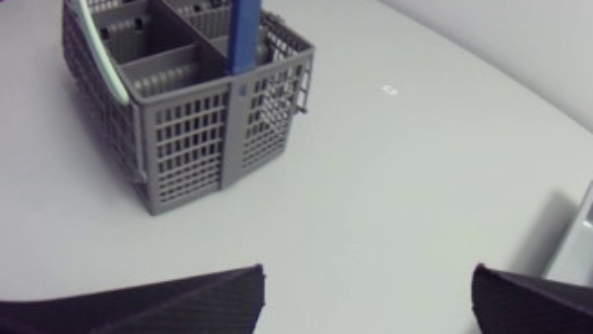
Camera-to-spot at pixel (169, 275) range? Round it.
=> 29 centimetres
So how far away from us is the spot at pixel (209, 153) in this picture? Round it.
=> 31 centimetres
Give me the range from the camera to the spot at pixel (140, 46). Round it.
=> 37 centimetres
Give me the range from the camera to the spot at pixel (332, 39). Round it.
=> 59 centimetres
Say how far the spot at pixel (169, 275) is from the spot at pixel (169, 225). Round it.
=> 4 centimetres
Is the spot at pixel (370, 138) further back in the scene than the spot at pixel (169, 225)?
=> Yes
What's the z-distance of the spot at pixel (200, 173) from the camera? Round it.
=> 32 centimetres
